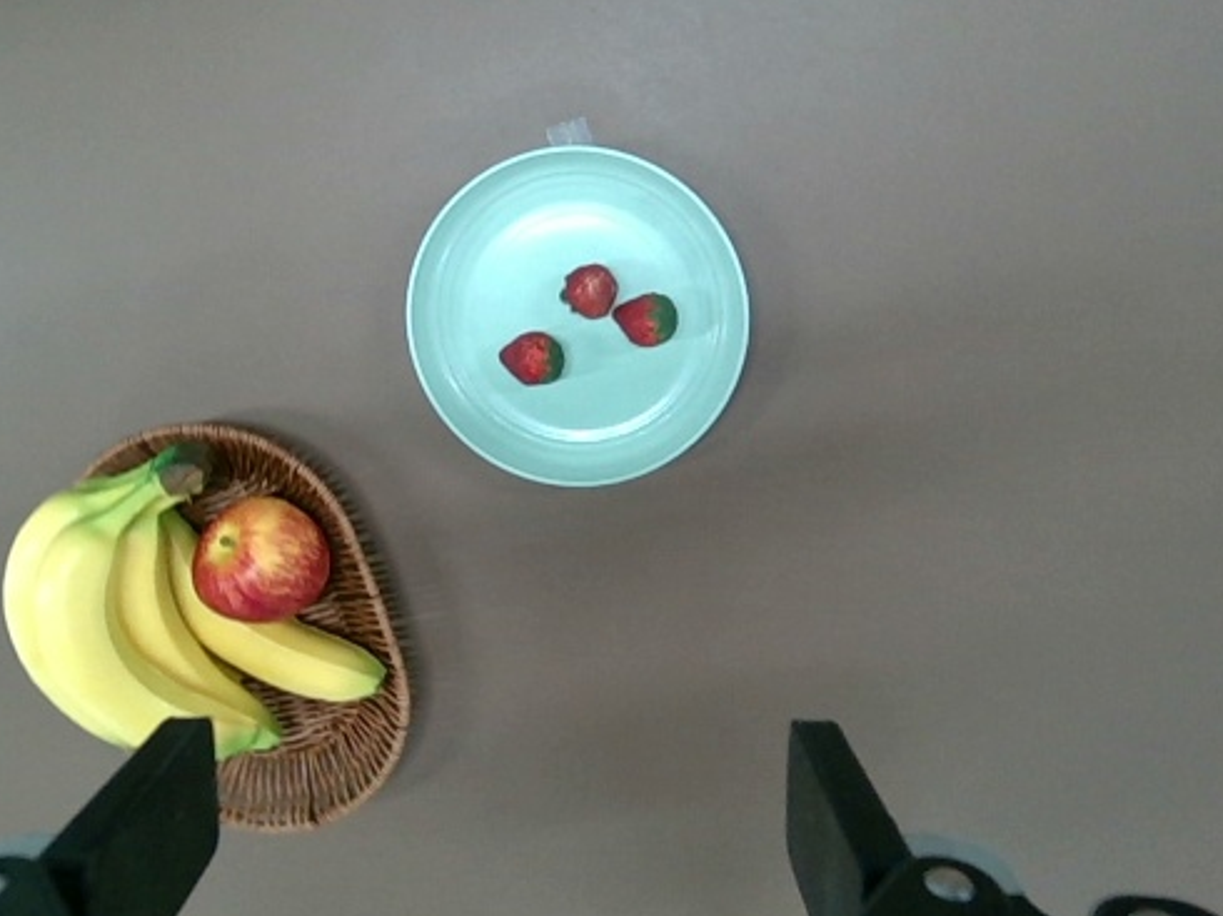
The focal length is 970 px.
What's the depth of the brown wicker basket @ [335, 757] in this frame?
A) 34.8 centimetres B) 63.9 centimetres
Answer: B
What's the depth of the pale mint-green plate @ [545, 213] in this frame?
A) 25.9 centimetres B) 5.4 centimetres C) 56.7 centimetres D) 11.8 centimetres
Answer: C
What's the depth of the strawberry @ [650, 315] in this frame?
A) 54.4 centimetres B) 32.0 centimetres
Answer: A
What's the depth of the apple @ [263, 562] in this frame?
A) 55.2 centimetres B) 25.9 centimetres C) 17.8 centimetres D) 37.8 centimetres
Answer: A
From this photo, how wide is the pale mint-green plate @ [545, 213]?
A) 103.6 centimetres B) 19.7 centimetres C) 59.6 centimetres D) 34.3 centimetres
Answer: B
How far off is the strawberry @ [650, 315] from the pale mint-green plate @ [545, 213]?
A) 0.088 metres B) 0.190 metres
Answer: A
